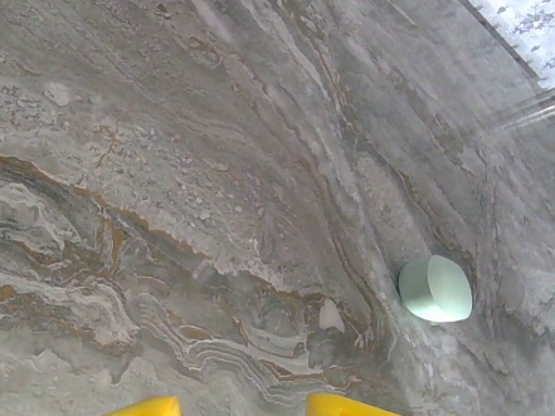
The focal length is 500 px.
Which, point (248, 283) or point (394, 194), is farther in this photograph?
point (394, 194)

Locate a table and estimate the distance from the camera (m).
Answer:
(76, 122), 0.198 m

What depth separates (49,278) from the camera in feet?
0.56

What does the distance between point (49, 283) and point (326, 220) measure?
6.79 inches

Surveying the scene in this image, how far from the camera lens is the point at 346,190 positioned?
326 mm

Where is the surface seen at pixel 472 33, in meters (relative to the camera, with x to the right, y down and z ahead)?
(0.233, -0.210, 0.626)

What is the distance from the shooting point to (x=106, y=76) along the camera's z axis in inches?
8.51

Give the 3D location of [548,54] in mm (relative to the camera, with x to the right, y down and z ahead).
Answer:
(402, -228, 784)

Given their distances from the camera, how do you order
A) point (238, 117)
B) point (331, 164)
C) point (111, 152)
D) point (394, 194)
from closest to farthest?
1. point (111, 152)
2. point (238, 117)
3. point (331, 164)
4. point (394, 194)

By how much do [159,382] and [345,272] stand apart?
0.14 m

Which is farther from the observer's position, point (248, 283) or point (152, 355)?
point (248, 283)

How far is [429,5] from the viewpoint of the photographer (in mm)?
544

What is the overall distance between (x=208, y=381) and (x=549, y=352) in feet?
1.38

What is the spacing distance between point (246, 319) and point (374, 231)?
0.444ft

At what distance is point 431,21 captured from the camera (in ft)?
1.75

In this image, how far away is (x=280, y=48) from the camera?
0.32m

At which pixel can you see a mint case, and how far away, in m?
(436, 289), 0.321 m

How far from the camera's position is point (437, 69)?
19.86 inches

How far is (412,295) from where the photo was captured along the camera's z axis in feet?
1.07
